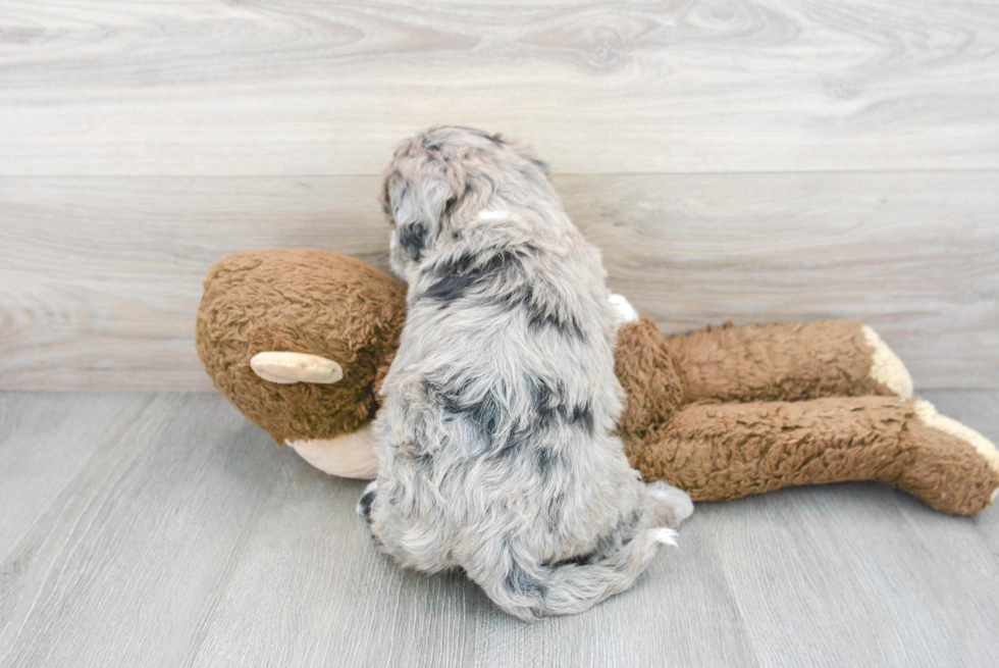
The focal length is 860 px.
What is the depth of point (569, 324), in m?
0.52
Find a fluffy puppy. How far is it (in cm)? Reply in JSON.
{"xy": [506, 389], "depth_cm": 49.7}
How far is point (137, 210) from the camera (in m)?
0.68
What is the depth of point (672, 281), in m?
0.70
